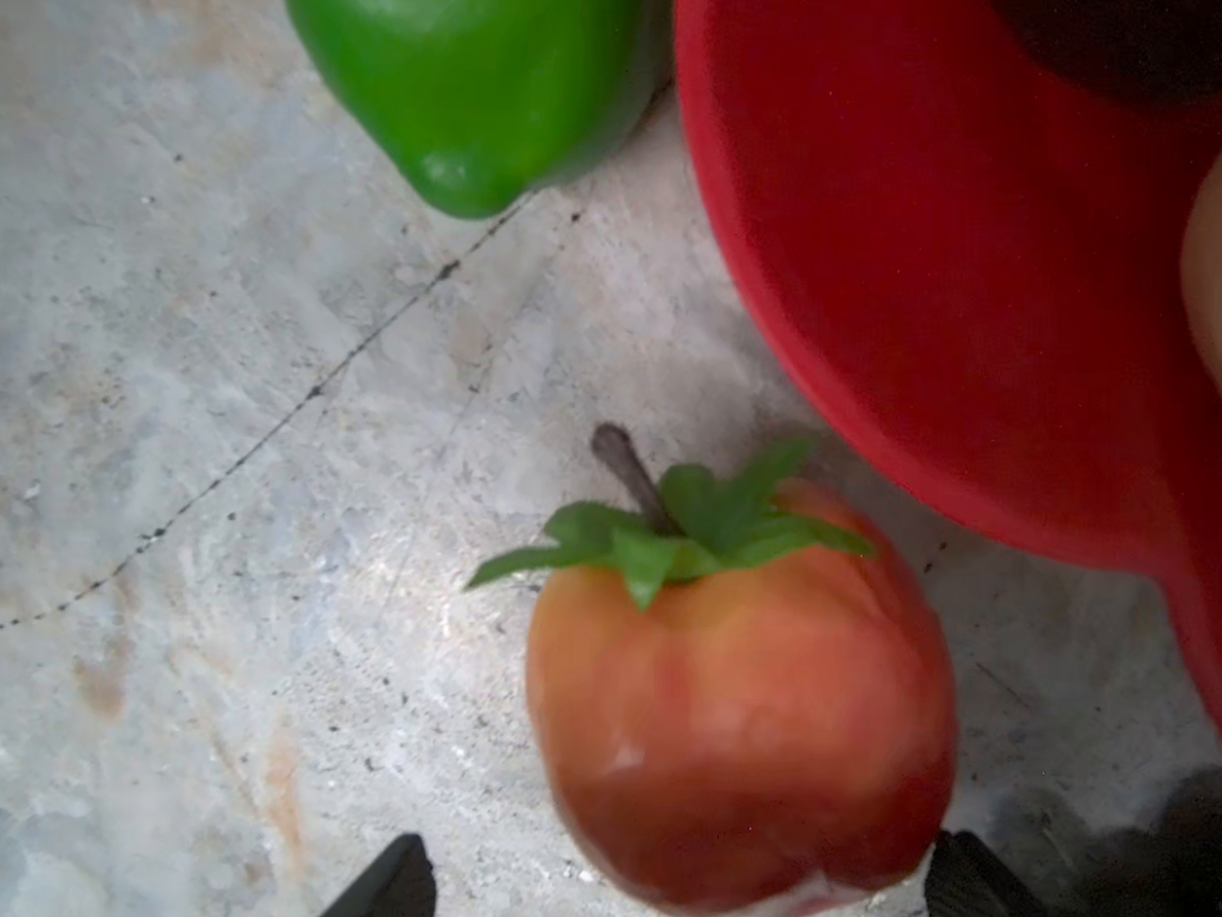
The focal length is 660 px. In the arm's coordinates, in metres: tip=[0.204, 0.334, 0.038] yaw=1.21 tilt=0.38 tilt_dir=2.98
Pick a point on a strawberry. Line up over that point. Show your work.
Strawberry: at (738, 719)
Going straight down, the gripper lands at: (672, 870)
Offset right in the image ≈ 0.009 m
Offset up in the image ≈ 0.027 m
Image right, in the arm's axes = (cos(yaw), sin(yaw)) = (cos(1.21), sin(1.21)) = (0.353, 0.936)
Image up, in the arm's axes = (-sin(yaw), cos(yaw)) = (-0.936, 0.353)
Move = offset right × image right + offset up × image up = 0.009 × (0.353, 0.936) + 0.027 × (-0.936, 0.353) = (-0.022, 0.018) m
New position = tip + move = (0.204, 0.334) + (-0.022, 0.018) = (0.182, 0.352) m
Length of the move = √((-0.022)² + 0.018²) = 0.028 m
Lined up before the move (within 0.02 m)? 0.028 ≥ 0.02, so no
